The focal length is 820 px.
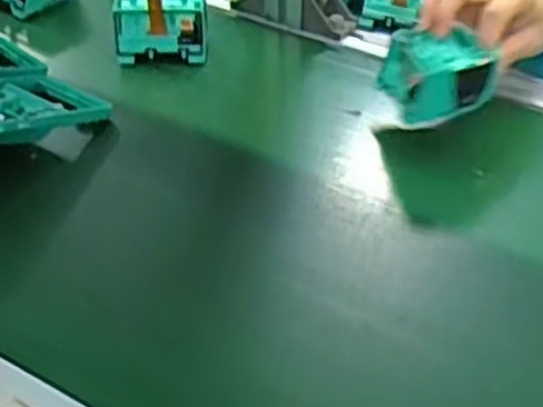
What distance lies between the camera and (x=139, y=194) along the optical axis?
59.3 centimetres

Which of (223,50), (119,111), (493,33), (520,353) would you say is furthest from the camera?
(223,50)

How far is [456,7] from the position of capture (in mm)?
599

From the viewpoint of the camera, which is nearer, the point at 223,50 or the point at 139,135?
the point at 139,135

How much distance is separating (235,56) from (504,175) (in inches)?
10.98

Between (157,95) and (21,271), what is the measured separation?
0.228 metres

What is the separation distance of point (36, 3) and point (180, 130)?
0.242 metres

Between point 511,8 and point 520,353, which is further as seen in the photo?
point 511,8

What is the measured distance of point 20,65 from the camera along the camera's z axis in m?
0.700

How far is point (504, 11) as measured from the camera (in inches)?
23.09

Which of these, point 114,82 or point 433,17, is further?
point 114,82

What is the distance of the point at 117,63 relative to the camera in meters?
0.719

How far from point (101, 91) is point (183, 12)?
0.321 ft

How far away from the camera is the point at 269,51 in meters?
0.764

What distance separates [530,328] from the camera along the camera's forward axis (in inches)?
18.93

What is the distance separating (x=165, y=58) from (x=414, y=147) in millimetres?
233

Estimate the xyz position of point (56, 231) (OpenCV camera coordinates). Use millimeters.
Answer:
(-139, 19, 544)

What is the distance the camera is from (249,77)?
28.78 inches

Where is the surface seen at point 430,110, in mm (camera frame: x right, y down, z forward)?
(111, -65, 574)

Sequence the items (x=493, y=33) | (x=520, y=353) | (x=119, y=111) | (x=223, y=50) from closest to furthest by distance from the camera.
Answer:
(x=520, y=353) < (x=493, y=33) < (x=119, y=111) < (x=223, y=50)

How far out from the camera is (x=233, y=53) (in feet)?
2.435

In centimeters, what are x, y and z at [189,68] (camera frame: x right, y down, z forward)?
(-6.9, -11.5, 71.3)

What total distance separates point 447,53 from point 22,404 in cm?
36.4
